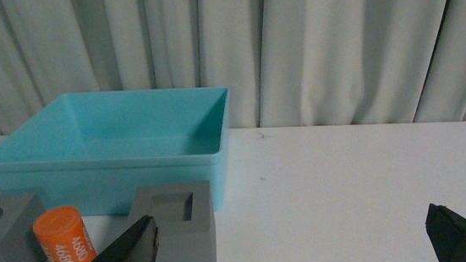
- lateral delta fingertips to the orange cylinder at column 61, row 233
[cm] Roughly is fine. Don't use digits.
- left: twenty-one centimetres
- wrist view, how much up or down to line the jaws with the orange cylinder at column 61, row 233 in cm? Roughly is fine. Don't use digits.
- down: nineteen centimetres
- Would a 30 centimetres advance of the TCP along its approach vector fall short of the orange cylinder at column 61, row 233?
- no
